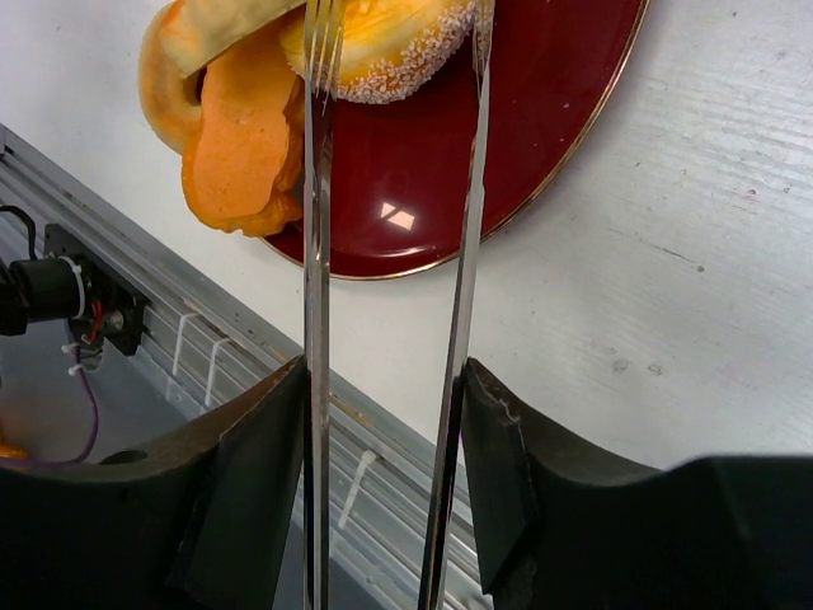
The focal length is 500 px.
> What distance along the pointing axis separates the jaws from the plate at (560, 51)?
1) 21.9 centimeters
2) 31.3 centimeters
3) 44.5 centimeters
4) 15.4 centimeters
4) 15.4 centimeters
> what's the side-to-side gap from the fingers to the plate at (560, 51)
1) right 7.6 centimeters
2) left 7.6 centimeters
1) right 7.6 centimeters
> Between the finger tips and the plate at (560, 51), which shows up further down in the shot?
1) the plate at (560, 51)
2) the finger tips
2) the finger tips
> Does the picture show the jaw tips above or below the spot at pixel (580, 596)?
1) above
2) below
1) above
